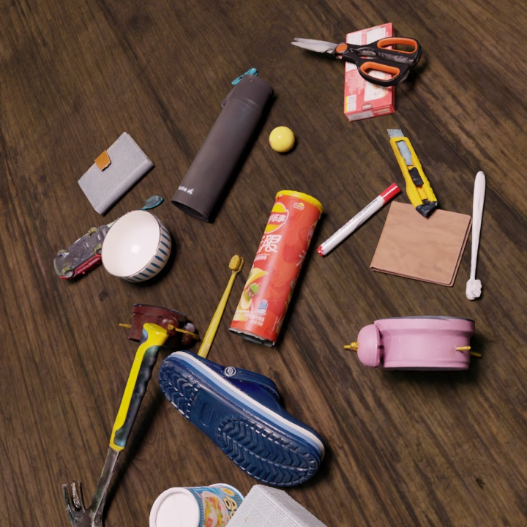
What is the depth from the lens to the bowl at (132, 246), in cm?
108.1
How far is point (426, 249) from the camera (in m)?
0.888
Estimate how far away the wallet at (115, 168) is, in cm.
120.3
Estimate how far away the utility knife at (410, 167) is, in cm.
93.8
